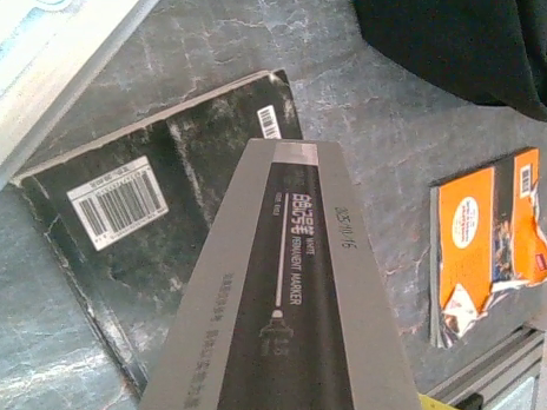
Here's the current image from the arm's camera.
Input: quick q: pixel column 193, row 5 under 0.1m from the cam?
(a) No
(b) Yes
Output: (a)
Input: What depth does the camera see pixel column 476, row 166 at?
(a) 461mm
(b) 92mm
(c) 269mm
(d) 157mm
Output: (a)
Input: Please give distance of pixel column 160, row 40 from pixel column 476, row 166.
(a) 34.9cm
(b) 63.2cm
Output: (a)
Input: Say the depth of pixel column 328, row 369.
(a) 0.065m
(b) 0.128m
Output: (a)
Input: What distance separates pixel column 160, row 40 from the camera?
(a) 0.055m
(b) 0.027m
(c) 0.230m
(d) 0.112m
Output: (c)
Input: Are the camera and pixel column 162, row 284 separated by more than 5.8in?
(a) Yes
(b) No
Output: (a)
